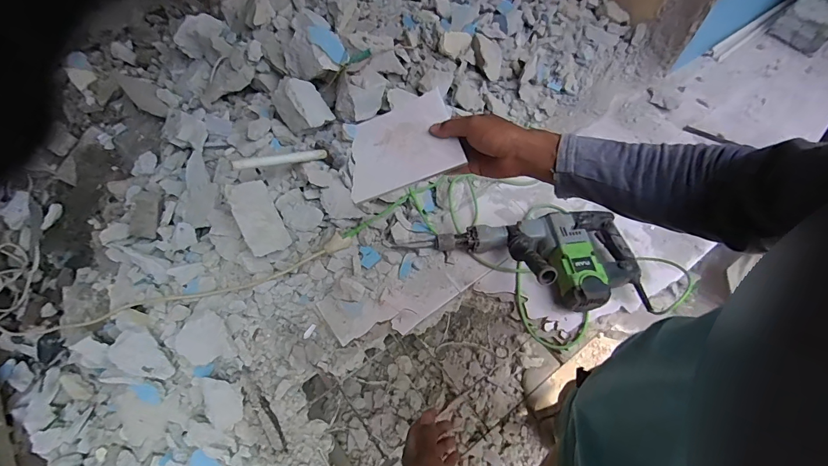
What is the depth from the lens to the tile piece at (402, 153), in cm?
57.0
